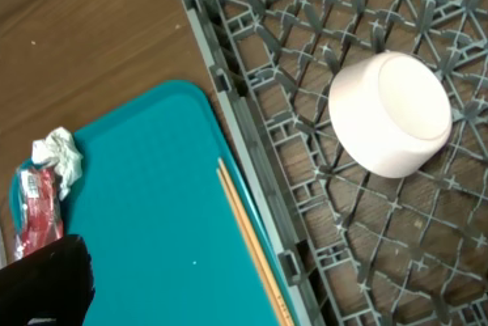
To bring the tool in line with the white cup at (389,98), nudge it right.
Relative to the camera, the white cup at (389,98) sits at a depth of 14 inches.
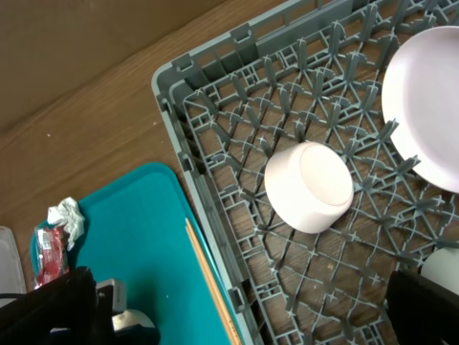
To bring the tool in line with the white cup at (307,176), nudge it right.
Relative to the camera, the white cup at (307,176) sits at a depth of 14 inches.
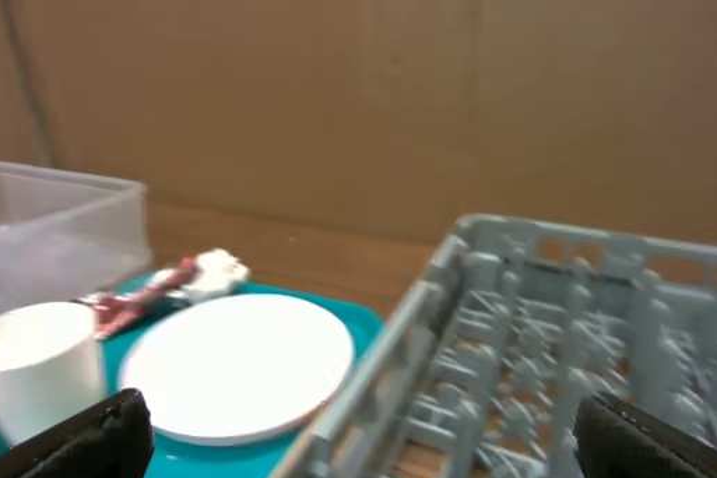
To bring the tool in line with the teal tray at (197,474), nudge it left.
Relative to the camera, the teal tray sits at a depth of 12 inches.
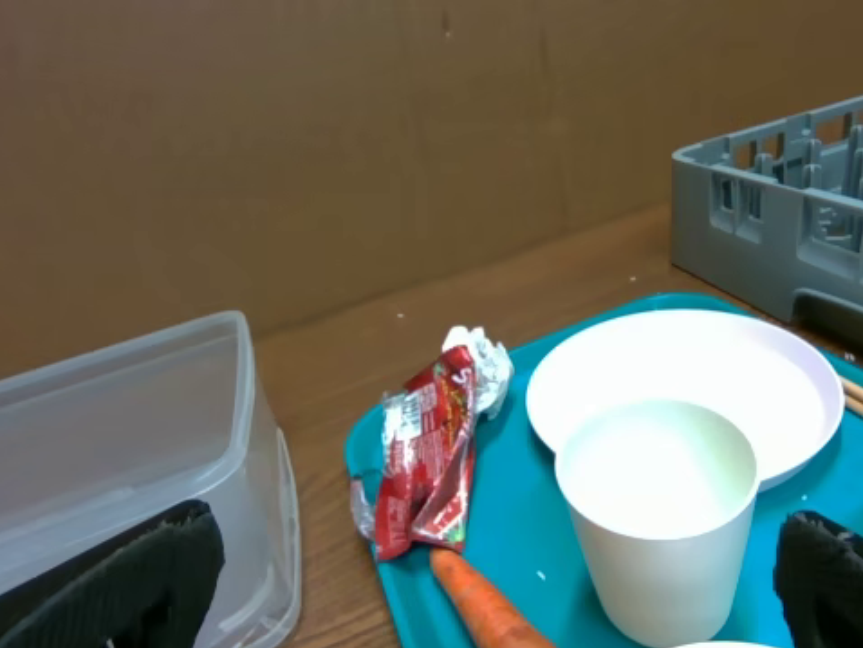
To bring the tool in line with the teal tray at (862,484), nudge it right.
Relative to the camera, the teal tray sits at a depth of 12 inches.
